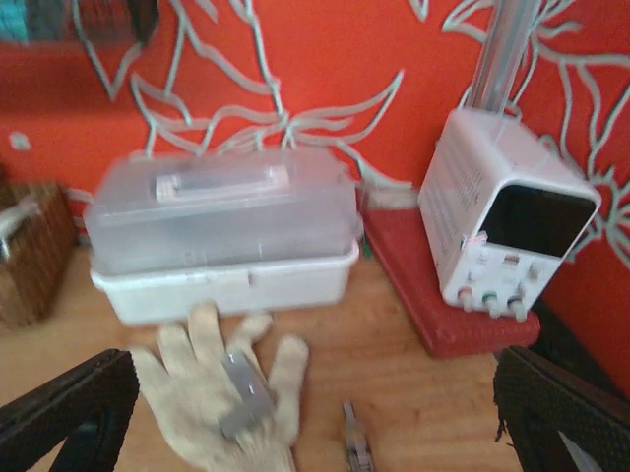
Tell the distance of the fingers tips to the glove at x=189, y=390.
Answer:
Looks like 29.1 centimetres.
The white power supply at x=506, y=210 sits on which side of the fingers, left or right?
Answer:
Right for the white power supply at x=506, y=210.
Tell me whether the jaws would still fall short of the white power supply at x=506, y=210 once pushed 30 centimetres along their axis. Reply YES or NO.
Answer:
NO
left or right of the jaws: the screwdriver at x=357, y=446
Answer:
Right, judging by the image.
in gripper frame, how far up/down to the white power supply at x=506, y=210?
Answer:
Go 5.5 centimetres down.
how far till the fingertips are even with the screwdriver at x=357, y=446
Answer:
Something like 12.0 centimetres.
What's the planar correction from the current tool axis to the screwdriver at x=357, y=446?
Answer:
Go 3.3 centimetres right and 21.0 centimetres down.
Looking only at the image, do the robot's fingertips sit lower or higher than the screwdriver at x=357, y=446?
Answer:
In the image, the robot's fingertips appear higher than the screwdriver at x=357, y=446.
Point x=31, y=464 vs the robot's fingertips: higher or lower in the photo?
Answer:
Point x=31, y=464 is lower in the photo.
